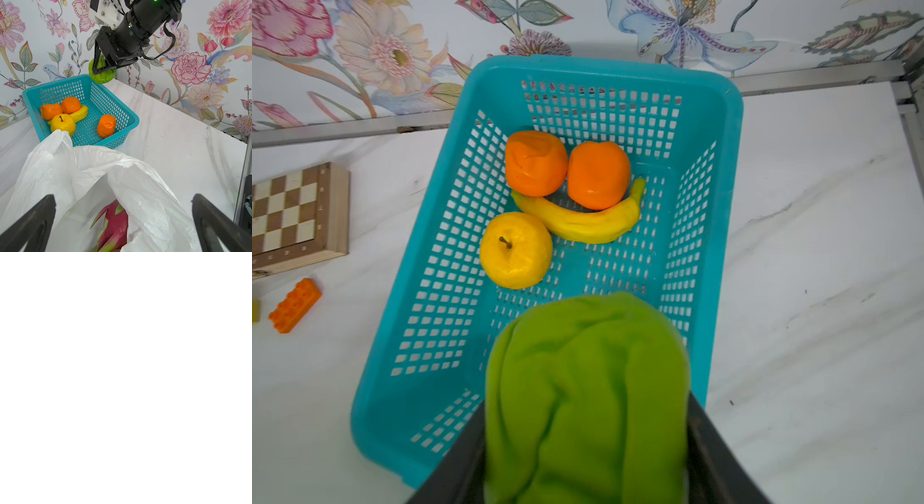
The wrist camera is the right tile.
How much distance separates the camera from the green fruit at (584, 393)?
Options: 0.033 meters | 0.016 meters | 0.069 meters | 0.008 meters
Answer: 0.069 meters
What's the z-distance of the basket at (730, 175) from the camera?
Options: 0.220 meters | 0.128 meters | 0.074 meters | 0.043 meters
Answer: 0.220 meters
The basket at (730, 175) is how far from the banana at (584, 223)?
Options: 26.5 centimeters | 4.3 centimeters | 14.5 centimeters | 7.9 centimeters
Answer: 14.5 centimeters
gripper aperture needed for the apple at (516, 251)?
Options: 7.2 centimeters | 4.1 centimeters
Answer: 7.2 centimeters
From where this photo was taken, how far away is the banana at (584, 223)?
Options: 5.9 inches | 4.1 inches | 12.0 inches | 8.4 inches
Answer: 12.0 inches
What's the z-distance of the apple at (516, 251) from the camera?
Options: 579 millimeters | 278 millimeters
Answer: 278 millimeters
